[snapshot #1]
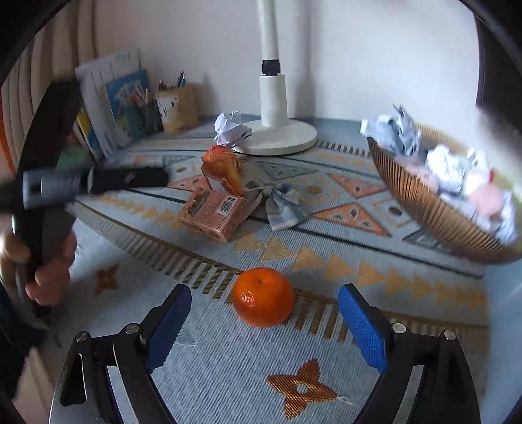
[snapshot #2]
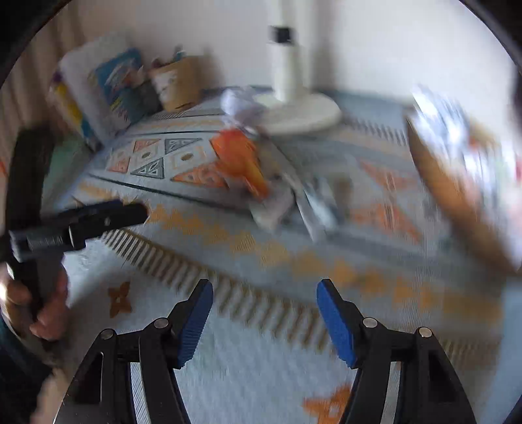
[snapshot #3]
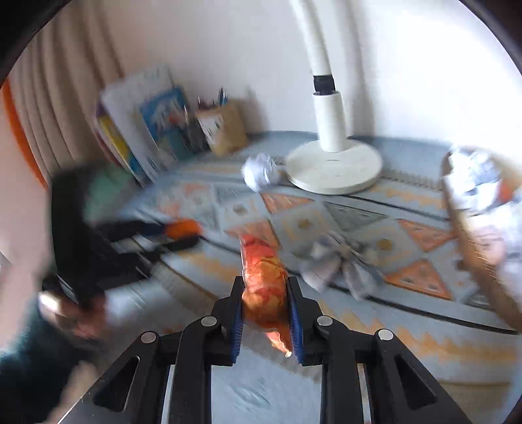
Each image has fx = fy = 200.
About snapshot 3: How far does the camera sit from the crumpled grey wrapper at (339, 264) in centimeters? Approx. 18cm
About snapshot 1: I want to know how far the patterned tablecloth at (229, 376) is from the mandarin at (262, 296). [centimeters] Approx. 6cm
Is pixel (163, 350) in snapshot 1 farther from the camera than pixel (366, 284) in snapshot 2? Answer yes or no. No
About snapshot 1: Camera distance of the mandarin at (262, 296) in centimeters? Approx. 11cm
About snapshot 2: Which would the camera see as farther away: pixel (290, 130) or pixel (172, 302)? Pixel (290, 130)
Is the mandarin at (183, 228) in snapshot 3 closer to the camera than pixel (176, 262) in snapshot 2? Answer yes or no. No
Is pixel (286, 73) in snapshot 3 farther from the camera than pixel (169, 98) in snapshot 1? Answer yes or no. No
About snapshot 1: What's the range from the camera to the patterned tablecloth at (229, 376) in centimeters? Approx. 10cm
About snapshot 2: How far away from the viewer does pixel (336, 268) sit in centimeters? Approx. 14cm
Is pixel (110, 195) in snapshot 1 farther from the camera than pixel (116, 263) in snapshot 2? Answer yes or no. Yes
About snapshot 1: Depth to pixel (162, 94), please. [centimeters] Approx. 34cm
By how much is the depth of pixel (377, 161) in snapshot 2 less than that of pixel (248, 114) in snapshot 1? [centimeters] 21cm
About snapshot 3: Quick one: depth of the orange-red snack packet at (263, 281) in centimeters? Approx. 11cm
